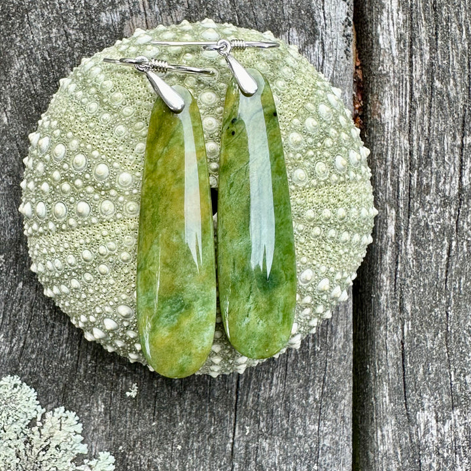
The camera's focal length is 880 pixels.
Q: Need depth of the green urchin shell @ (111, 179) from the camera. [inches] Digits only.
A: 6.3
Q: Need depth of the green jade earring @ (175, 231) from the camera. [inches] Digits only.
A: 6.1
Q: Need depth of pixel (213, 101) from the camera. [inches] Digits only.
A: 6.3
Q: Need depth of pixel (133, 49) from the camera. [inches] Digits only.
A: 6.5
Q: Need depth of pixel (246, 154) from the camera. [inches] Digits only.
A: 6.1
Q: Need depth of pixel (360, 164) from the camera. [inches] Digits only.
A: 6.7
